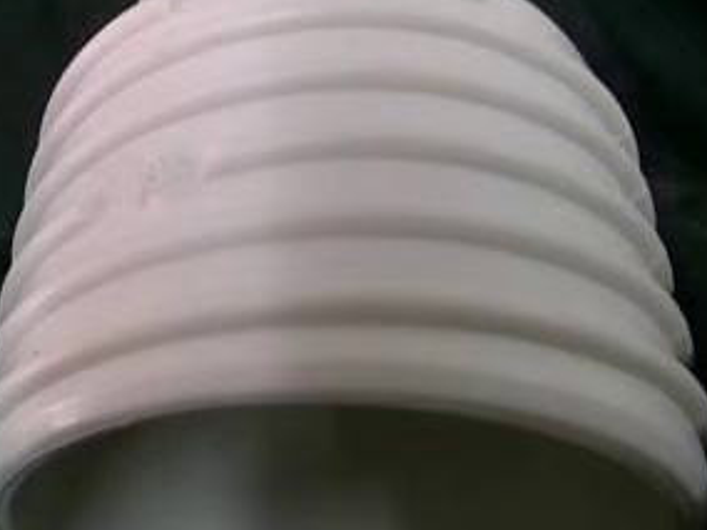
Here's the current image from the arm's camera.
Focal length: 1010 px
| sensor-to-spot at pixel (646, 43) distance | 110mm. |
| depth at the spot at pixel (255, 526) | 73mm. |
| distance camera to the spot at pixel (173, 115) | 59mm. |
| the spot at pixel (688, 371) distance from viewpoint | 66mm. |
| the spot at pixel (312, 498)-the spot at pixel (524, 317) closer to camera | The spot at pixel (524, 317). |
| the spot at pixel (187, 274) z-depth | 53mm. |
